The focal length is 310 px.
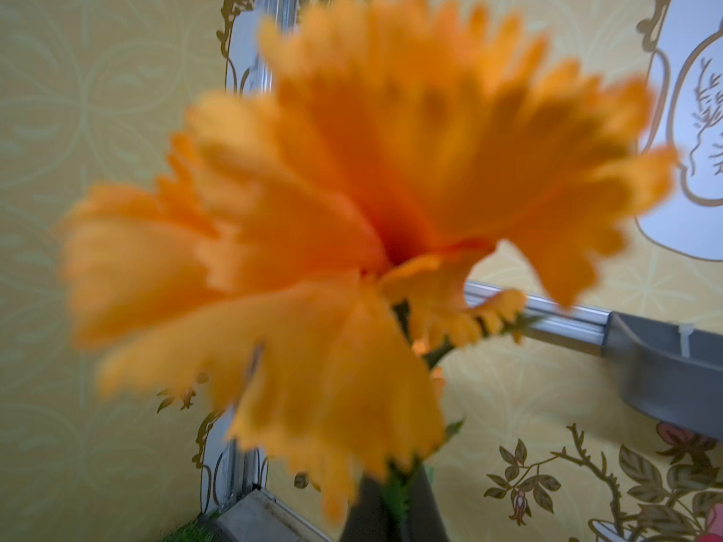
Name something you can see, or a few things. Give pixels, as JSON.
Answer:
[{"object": "orange marigold", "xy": [367, 209]}]

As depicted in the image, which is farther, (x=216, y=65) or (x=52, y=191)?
(x=216, y=65)

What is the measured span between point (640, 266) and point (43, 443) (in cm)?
65.2

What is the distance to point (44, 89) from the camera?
0.330m

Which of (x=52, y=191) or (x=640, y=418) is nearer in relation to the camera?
(x=640, y=418)

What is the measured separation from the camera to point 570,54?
1.026 feet

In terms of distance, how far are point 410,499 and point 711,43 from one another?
16.78 inches

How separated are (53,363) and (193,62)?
370 millimetres

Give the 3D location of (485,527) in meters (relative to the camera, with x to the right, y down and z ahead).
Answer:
(0.144, 0.277, 0.351)

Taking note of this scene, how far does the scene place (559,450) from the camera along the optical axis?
31.3 cm

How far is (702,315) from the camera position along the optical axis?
256 millimetres

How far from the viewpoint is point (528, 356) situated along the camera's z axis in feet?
1.082

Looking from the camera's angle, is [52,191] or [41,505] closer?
[52,191]

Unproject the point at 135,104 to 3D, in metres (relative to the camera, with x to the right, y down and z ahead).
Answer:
(-0.259, -0.180, 0.391)

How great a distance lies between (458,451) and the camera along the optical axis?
37.0 cm

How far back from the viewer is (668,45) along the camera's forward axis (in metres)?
0.271

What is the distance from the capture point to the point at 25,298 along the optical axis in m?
0.349
